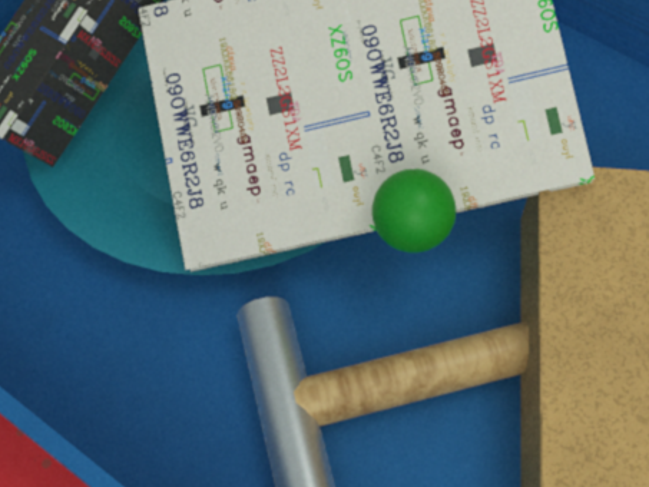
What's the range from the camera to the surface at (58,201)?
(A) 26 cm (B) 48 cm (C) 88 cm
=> (B)
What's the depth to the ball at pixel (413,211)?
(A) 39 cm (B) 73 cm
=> (A)
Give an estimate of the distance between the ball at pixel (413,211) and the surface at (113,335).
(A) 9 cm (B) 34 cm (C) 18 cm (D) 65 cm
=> (C)
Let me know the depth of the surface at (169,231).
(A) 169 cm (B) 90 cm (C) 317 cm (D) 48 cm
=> (D)
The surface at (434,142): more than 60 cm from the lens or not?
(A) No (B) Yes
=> (A)
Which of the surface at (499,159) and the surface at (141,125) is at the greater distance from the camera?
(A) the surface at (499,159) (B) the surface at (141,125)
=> (B)
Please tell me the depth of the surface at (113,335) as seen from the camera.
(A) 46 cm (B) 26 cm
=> (A)
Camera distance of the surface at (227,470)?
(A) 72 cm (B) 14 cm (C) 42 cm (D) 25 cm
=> (C)
